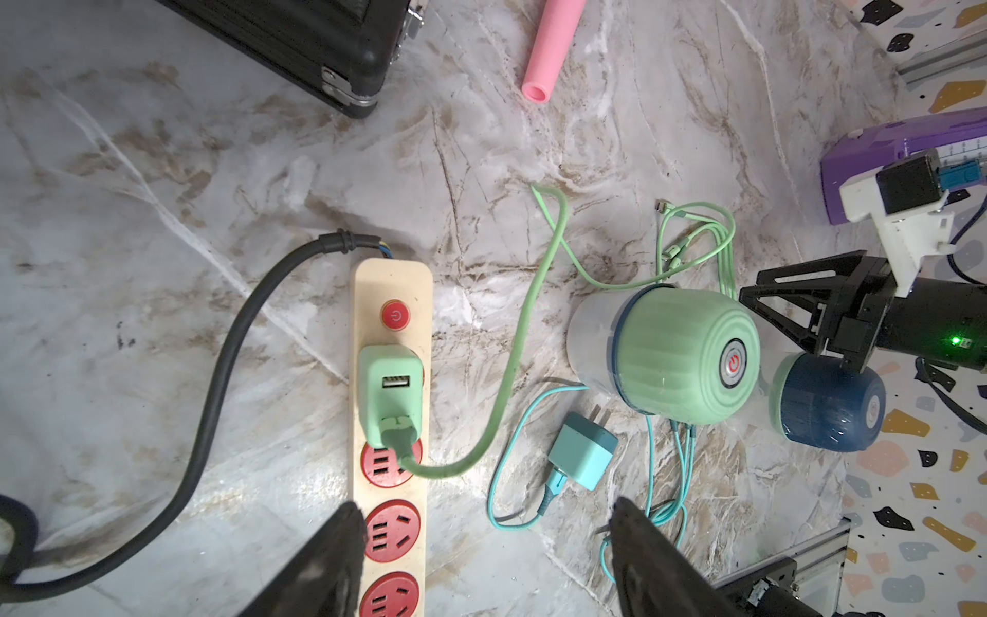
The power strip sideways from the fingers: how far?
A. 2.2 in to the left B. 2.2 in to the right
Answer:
A
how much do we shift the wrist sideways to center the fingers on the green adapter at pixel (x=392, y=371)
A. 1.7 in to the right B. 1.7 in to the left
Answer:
B
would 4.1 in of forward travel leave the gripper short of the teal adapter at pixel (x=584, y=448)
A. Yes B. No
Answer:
A
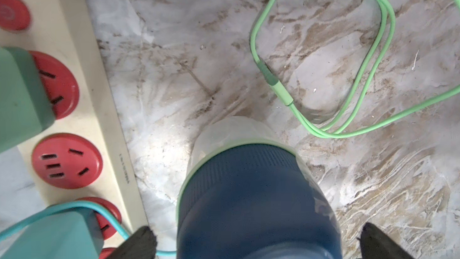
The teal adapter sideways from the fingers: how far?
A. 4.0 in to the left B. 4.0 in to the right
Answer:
A
